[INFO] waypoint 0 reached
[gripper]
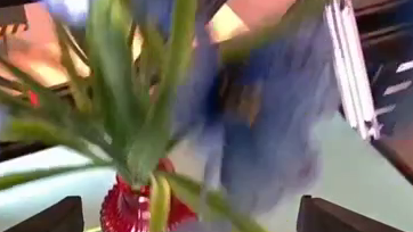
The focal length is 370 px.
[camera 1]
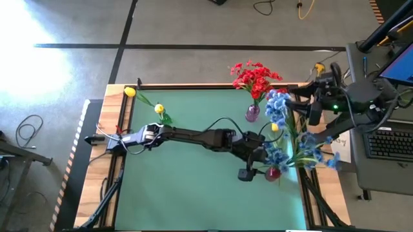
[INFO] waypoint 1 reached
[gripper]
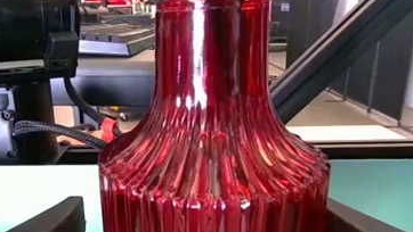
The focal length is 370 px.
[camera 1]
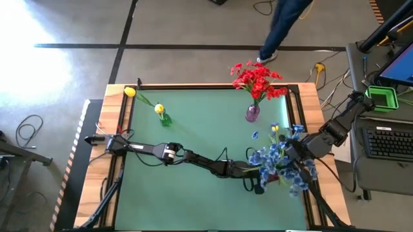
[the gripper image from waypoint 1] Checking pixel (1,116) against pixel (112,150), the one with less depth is pixel (112,150).
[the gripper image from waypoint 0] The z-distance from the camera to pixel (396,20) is 50.2 centimeters.
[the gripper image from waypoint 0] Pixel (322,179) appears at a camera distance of 33.8 centimeters.
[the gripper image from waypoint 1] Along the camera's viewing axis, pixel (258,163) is 8.2 centimeters out.
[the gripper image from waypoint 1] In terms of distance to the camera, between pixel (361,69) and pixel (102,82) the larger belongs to pixel (361,69).
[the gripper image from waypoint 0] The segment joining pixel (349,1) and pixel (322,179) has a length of 17.6 centimeters.
